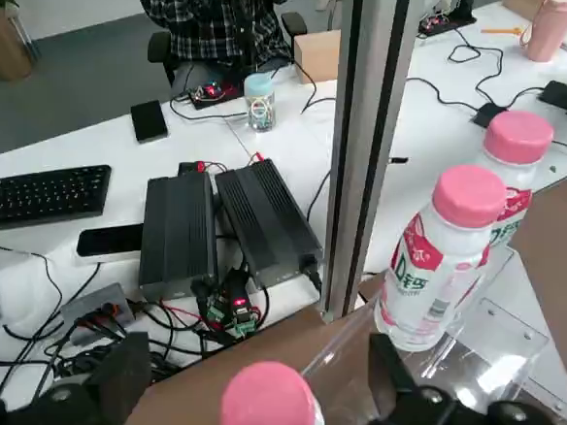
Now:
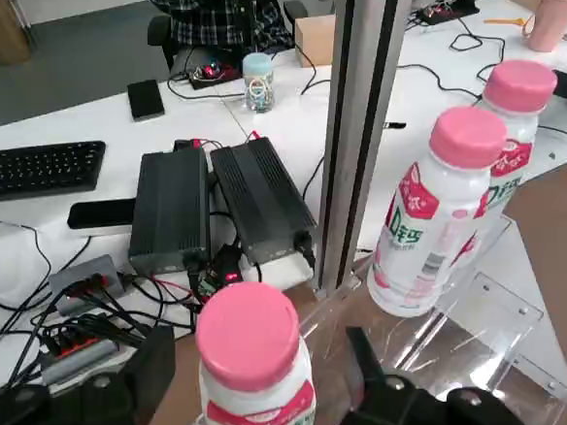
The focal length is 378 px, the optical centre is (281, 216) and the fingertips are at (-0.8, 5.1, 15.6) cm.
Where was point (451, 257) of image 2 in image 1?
[456, 301]
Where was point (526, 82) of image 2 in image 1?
[524, 138]
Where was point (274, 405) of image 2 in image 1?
out of view
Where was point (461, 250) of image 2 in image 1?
[466, 293]
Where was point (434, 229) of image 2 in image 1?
[438, 279]
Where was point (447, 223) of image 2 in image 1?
[450, 274]
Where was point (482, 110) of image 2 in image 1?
[482, 165]
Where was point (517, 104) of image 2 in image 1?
[516, 157]
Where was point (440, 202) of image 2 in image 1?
[443, 256]
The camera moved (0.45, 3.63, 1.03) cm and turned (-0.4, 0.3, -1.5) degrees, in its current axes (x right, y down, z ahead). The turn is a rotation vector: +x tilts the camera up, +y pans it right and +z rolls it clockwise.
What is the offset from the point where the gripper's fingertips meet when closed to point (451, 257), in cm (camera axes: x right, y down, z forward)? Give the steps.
In image 1: (456, 301)
Lens distortion: small
Without the rotation = (456, 301) rotated by (0.4, -0.3, 1.5) degrees = (451, 303)
Disparity in y = 303 - 257 = 46 px
Pixels from centre = 303 - 216 = 87 px
Depth = (focal length * move down - pixels from centre * move ahead) / disparity = (378 * 3.63 - 87 * 1.03) / 46 = (1372.14 - 89.61) / 46 = 1282.53 / 46 = 27.9 cm
Right of the camera = (x - centre x) * depth / focal length = (451 - 281) * 27.9 / 378 = 12.5 cm
Down from the camera = (y - centre y) * depth / focal length = (257 - 216) * 27.9 / 378 = 3.0 cm
Offset = (right, down, depth) - fingertips = (12.5, 3.0, 27.9) - (-0.8, 5.1, 15.6) = (13.3, -2.1, 12.3) cm
Between the fingers? no
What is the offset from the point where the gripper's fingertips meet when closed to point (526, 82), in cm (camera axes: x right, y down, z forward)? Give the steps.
In image 1: (524, 138)
Lens distortion: small
Without the rotation = (524, 138) rotated by (0.4, -0.3, 1.5) degrees = (524, 142)
Disparity in y = 142 - 82 = 60 px
Pixels from centre = 142 - 216 = -74 px
Depth = (focal length * move down - pixels from centre * move ahead) / disparity = (378 * 3.63 - (-74) * 1.03) / 60 = (1372.14 - (-76.22)) / 60 = 1448.36 / 60 = 24.1 cm
Right of the camera ~ 15.8 cm
Down from the camera ~ -8.7 cm
Offset = (right, down, depth) - fingertips = (15.8, -8.7, 24.1) - (-0.8, 5.1, 15.6) = (16.6, -13.8, 8.5) cm
Between the fingers? no
